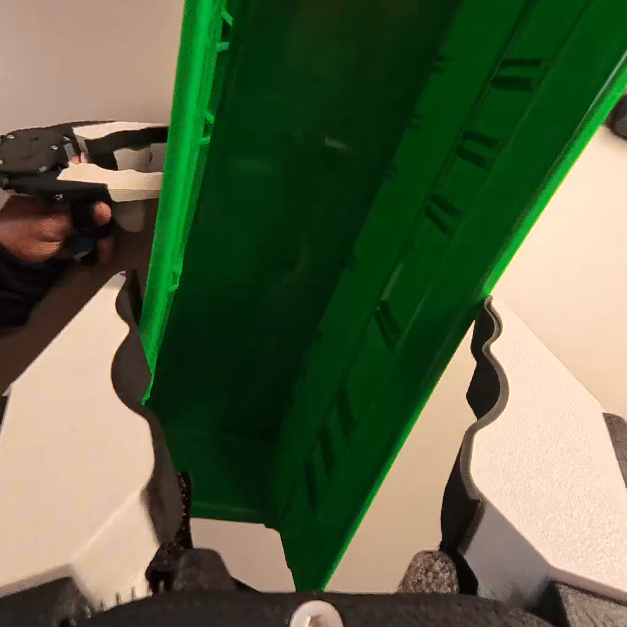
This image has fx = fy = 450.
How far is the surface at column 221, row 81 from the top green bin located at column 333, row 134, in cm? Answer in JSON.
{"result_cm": 5.1}

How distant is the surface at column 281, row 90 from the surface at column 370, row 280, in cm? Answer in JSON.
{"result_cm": 8.8}

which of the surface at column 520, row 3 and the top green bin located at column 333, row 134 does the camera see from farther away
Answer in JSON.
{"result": "top green bin located at column 333, row 134"}

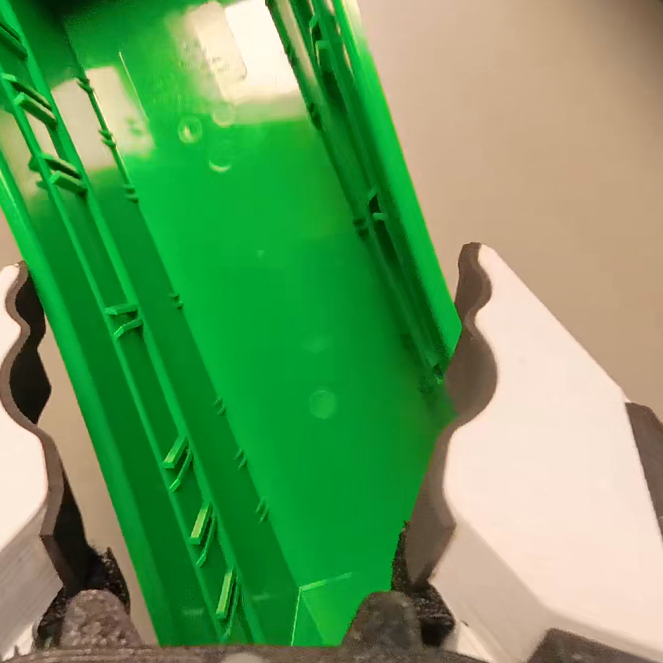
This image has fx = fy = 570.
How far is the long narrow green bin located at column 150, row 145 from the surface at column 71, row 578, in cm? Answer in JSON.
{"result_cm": 18.2}

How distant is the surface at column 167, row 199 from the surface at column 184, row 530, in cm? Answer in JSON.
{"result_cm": 12.7}

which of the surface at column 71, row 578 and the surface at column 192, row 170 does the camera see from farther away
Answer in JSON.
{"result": "surface at column 192, row 170"}

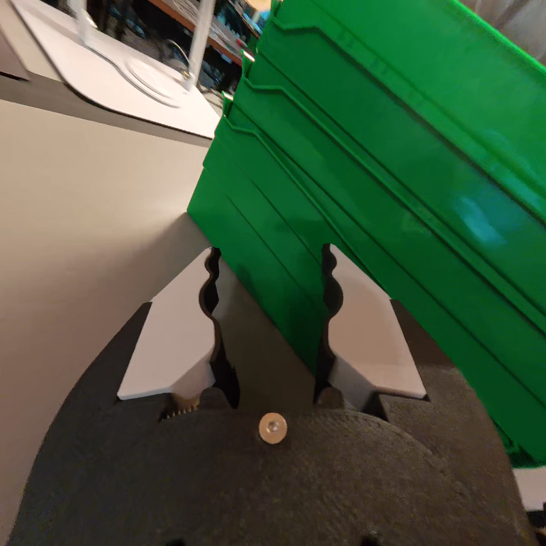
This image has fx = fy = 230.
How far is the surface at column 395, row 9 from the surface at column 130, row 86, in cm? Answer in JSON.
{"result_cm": 29.6}

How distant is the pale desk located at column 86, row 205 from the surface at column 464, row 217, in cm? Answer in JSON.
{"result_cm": 22.6}

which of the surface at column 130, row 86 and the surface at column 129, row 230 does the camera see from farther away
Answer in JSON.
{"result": "surface at column 130, row 86"}

